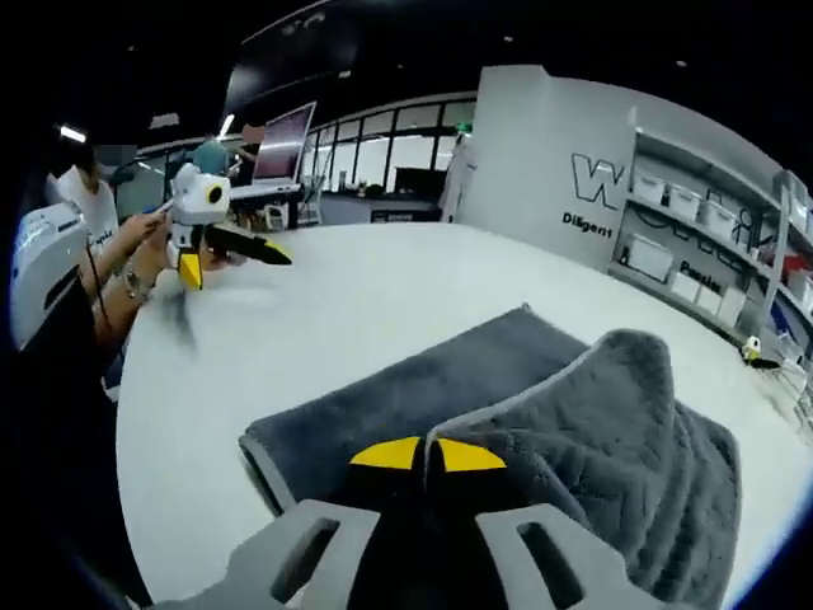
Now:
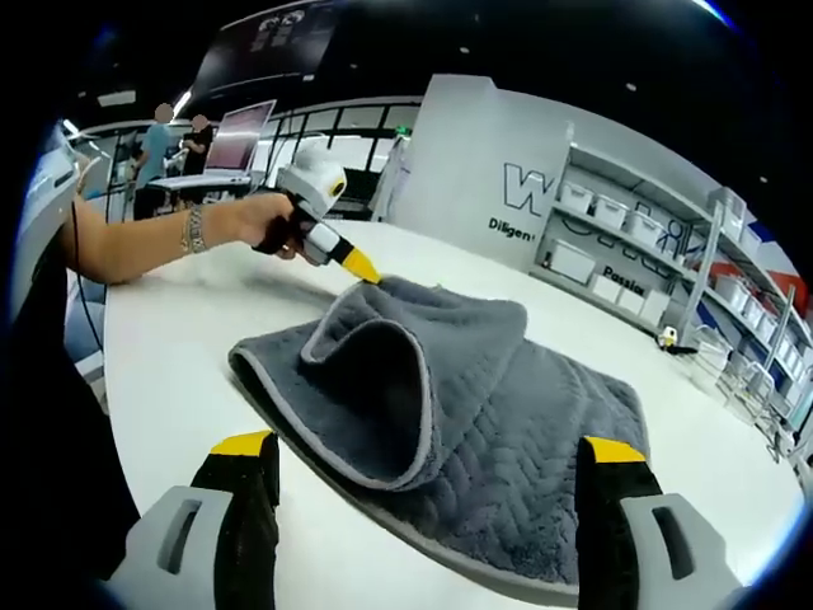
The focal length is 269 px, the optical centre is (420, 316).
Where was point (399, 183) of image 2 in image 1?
[466, 180]
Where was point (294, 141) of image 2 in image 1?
[353, 145]
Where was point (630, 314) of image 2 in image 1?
[708, 314]
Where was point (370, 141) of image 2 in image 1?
[431, 140]
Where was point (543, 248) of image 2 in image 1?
[620, 243]
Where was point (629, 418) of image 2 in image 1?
[727, 481]
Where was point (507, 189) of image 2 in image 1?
[577, 182]
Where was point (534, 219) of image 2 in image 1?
[608, 212]
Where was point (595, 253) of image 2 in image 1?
[671, 247]
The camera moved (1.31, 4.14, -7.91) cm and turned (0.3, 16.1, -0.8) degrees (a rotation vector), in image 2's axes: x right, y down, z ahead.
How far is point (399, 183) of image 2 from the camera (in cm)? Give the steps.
Match in image 1: (466, 180)
Lens distortion: too large to triangulate
Depth ≈ 271.4 cm
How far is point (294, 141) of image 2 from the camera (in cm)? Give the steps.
Match in image 1: (353, 145)
Lens distortion: too large to triangulate
Depth ≈ 402.0 cm
